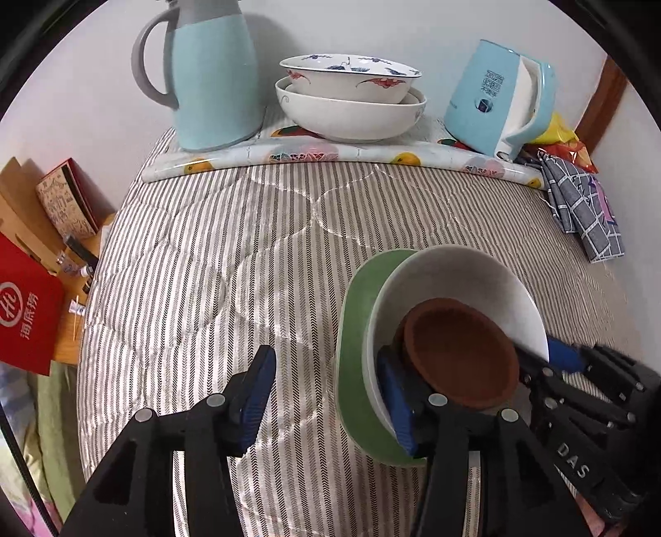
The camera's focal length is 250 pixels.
Measure the green plate at (351,322) to point (300,111), straight line. Measure in centimetres. Roughly 23.6 cm.
Measure the small brown dish at (463,351) to point (120,326), straight line. Measure in centimetres. Roughly 27.3 cm.
Measure the pale blue thermos jug at (211,83) to the fruit-print mat at (314,157), straight line. Measure in centimetres. Roughly 16.0 cm.
Measure the striped quilt at (248,256) to the white bowl at (455,277), straight line. Measure in centimetres. Roughly 16.5 cm.
Measure point (458,177) to point (233,445), straight line. Measure in centimetres. Roughly 35.7 cm.
